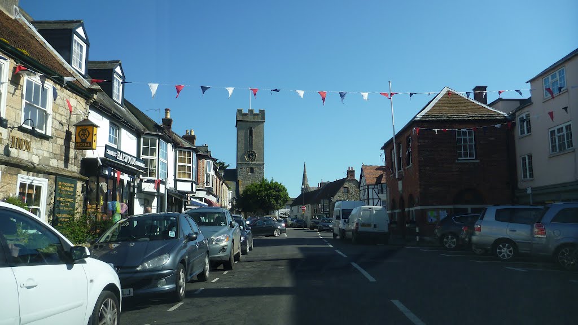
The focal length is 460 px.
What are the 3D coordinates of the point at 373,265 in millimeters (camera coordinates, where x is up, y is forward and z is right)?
(-2959, 13094, 2424)

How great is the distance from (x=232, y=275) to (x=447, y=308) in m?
5.97

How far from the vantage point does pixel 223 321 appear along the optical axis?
6.34 meters

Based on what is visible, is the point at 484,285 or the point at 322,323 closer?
the point at 322,323

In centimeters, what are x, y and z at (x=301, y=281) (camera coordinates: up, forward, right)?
(-264, 1007, 28)

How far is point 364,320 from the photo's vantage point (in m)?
6.22

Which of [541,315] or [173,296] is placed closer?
[541,315]

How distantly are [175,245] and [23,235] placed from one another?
13.5ft

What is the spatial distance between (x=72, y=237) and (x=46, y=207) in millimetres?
1172

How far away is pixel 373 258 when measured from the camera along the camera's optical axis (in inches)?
611

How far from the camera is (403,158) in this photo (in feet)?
108

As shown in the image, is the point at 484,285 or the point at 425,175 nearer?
the point at 484,285

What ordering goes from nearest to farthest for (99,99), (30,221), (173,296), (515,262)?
(30,221), (173,296), (515,262), (99,99)

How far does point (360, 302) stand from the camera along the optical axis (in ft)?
24.6

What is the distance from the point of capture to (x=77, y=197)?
15.4 metres

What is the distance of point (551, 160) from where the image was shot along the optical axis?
2484cm

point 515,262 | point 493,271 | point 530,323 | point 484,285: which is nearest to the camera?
point 530,323

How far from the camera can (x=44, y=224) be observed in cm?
463

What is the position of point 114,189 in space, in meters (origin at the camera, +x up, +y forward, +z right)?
(-1.16, 19.25, -7.38)

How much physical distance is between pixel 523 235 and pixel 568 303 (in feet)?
24.0

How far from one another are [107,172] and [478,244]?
1391cm

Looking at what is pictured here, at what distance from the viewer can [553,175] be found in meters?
24.6

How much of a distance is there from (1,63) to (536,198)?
26249mm
